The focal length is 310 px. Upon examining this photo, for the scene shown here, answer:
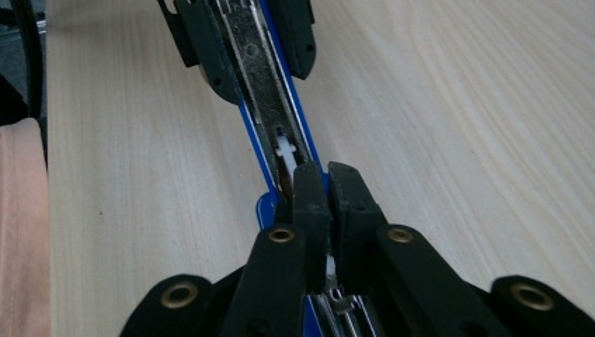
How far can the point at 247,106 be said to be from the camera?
0.120 metres

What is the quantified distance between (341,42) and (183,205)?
151 mm

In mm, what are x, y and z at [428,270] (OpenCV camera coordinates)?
(25, 20, 59)

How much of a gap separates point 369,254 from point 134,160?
16.1 cm

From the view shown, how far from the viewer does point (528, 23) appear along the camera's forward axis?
21.6cm

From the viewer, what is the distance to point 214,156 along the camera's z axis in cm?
18.4

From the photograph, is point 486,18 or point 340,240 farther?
point 486,18

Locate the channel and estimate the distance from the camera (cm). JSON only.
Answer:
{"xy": [263, 77], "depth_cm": 11.6}

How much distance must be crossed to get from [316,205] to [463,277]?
122mm

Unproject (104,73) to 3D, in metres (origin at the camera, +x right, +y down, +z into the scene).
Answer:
(-0.133, -0.066, 0.210)

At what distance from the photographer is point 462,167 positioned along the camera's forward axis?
176 mm

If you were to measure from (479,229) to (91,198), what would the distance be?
219 mm

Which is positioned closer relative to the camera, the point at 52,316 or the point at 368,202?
the point at 368,202

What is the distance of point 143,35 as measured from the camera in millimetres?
221

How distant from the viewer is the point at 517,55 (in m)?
0.206

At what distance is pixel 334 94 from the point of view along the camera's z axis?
7.78 inches

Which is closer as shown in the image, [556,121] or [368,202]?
[368,202]

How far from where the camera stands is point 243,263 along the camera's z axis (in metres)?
0.161
